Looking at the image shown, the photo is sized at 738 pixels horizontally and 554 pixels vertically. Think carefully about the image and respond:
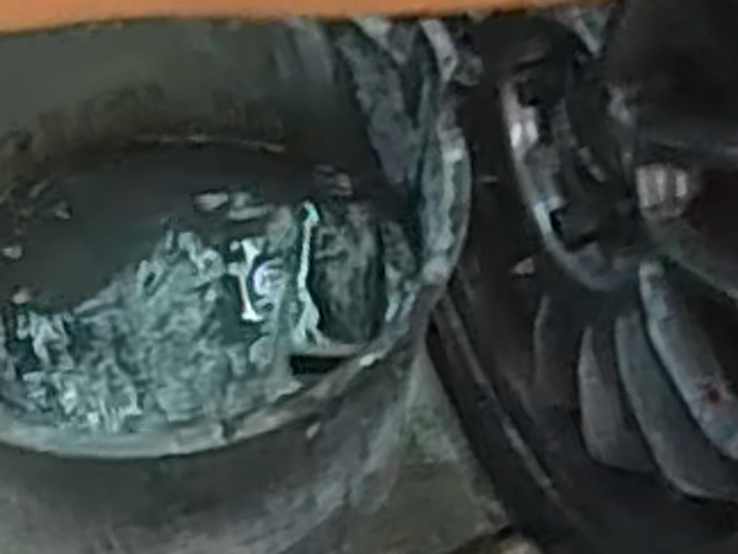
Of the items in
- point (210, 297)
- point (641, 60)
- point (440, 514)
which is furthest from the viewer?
point (440, 514)

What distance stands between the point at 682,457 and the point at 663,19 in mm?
202

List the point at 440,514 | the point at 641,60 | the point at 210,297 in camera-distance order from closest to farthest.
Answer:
the point at 641,60, the point at 210,297, the point at 440,514

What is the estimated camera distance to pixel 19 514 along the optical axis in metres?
0.69

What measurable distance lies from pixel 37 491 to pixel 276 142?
27.4cm

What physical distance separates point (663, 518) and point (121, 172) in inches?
15.33

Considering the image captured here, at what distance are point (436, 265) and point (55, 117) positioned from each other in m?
0.30

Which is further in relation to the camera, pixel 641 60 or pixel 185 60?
pixel 185 60

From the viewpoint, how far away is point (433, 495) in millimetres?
893

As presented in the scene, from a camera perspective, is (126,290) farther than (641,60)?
Yes

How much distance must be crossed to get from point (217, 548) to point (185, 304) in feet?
0.48

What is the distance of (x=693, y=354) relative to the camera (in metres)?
0.59

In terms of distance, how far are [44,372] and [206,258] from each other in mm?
108

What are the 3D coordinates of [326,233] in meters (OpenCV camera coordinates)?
(-0.023, -0.024, 0.775)

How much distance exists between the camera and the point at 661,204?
1.940ft

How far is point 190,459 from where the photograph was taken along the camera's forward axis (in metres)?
0.60

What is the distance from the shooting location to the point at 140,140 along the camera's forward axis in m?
0.84

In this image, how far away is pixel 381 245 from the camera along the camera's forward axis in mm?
766

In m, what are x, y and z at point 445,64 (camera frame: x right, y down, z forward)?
(0.037, -0.103, 0.671)

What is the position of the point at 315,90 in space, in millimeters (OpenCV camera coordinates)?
(-31, -109, 805)

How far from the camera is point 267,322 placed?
30.14 inches

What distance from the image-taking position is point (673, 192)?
0.59 meters
